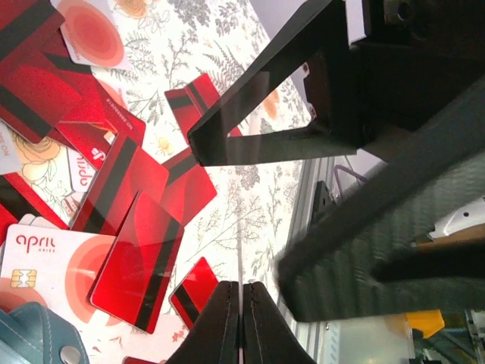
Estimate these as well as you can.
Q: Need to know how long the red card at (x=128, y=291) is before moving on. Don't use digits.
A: eighty-two millimetres
